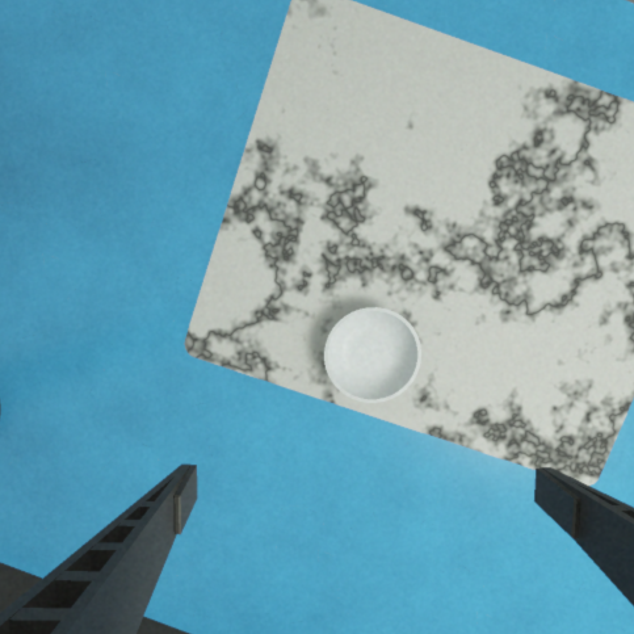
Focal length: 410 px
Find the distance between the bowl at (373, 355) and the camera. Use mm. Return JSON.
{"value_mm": 373}

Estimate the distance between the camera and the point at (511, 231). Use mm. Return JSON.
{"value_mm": 370}

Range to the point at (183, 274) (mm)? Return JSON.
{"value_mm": 363}

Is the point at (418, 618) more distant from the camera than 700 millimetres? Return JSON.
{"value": false}

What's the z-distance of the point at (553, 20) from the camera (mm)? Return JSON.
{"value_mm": 352}

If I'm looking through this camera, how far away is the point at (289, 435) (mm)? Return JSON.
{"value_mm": 384}

